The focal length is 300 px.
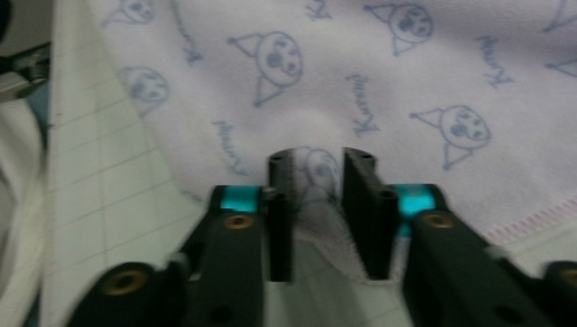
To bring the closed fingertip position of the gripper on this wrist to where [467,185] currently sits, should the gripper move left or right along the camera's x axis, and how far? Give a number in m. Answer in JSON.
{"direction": "right", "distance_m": 0.054}

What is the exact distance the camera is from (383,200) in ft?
0.241

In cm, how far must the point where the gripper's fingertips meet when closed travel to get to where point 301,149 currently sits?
1.5

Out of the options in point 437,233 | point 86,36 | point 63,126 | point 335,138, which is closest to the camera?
point 437,233

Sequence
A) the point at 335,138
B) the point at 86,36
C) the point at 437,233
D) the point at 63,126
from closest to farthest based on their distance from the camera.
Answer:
the point at 437,233, the point at 335,138, the point at 63,126, the point at 86,36

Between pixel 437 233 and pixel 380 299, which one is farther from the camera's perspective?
pixel 380 299

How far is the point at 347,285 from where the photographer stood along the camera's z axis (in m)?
0.098

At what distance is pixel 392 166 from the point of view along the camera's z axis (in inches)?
4.27

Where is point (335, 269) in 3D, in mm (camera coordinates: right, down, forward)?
(16, 36, 101)

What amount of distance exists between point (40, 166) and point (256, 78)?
212mm

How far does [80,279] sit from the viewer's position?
0.373 ft

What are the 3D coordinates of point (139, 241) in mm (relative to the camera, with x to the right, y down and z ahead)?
(-59, 31, 117)

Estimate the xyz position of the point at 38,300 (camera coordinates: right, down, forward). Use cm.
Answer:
(-16.8, 9.2, 19.8)

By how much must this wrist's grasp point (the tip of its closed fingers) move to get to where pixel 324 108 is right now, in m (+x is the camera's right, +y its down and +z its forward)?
(0.007, -0.032, 0.013)

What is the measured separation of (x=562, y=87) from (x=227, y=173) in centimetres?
13.9

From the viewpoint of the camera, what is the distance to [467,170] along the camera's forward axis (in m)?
0.107

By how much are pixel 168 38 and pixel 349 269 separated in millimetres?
132

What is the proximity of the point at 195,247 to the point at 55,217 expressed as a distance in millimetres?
104

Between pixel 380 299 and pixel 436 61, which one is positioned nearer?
pixel 380 299

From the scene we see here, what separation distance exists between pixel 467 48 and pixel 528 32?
0.078 ft

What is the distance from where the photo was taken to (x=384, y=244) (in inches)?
2.96

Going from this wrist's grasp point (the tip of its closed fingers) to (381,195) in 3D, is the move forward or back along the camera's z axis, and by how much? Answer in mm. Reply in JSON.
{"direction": "back", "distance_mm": 37}

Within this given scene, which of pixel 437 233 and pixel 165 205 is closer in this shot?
pixel 437 233

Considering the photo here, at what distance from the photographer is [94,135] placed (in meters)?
0.147

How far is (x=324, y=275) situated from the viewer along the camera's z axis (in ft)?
0.330

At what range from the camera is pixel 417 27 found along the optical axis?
137 millimetres

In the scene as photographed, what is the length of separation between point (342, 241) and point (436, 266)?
0.038 metres
